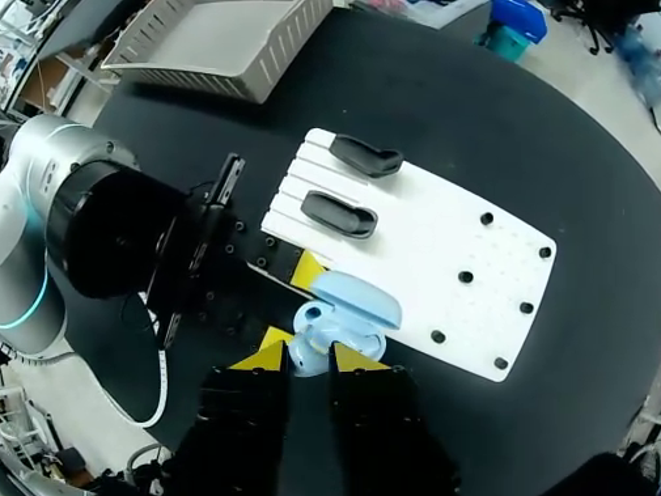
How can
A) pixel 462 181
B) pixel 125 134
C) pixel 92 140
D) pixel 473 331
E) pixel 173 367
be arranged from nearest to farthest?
1. pixel 92 140
2. pixel 473 331
3. pixel 462 181
4. pixel 173 367
5. pixel 125 134

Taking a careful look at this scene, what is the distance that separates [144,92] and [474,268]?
0.540 meters

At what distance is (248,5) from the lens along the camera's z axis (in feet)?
1.060

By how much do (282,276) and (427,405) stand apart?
0.216 metres

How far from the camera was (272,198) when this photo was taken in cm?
27.9

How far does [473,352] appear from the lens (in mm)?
232

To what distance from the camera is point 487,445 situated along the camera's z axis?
0.223 metres

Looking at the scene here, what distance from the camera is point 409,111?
270mm

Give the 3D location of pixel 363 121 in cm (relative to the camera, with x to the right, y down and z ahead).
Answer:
(3.7, -13.7, 27.5)

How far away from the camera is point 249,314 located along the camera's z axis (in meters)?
0.147

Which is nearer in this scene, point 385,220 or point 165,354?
point 385,220

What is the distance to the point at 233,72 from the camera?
21.7 cm

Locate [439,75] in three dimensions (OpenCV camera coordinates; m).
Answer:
(0.136, -0.208, 0.269)

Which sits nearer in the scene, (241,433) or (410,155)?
(241,433)

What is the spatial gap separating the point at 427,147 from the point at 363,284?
0.657 ft

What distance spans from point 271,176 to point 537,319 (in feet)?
1.088

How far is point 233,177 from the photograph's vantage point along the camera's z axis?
160 millimetres

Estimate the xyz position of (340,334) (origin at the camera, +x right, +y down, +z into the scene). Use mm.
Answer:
(6, 43, 134)

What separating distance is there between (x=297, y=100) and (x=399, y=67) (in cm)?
13.3

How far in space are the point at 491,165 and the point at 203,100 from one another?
0.369 meters

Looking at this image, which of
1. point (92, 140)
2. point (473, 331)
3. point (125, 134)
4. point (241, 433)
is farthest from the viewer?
point (125, 134)

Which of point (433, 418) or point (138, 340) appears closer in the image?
point (433, 418)

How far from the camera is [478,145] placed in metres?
0.256
